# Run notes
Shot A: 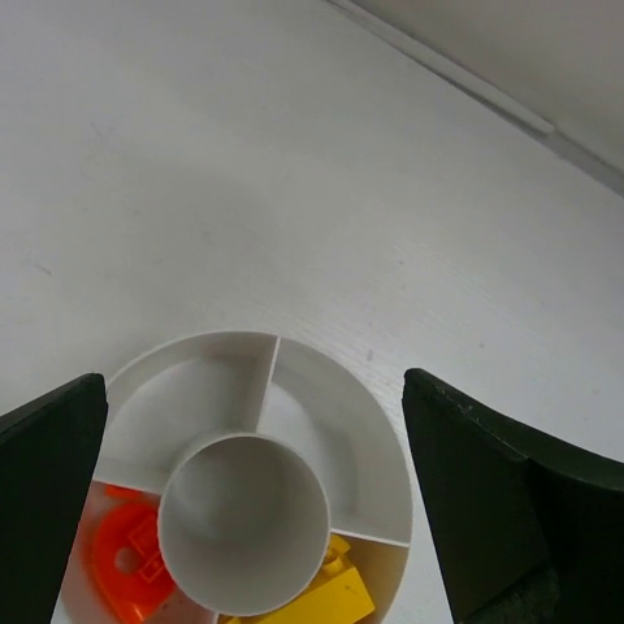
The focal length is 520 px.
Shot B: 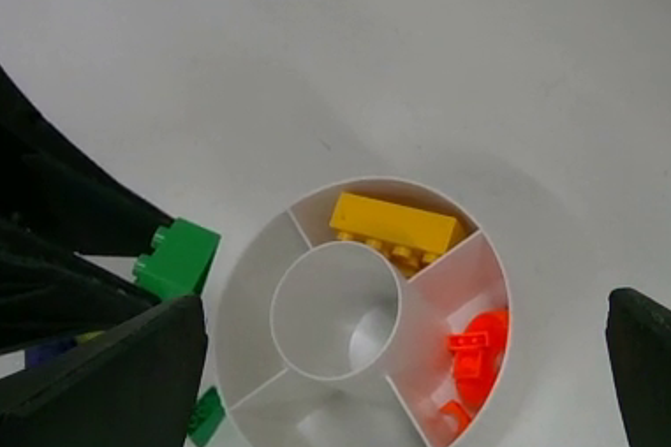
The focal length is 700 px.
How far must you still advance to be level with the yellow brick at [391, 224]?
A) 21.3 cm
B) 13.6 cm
B
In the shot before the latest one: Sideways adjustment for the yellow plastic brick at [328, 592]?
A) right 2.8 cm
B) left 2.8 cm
A
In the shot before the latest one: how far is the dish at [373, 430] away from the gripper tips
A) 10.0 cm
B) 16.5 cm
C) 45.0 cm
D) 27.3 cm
A
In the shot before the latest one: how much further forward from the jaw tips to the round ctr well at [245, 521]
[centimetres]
0.9 cm
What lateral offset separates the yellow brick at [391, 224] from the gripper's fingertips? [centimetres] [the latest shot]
left 1.3 cm
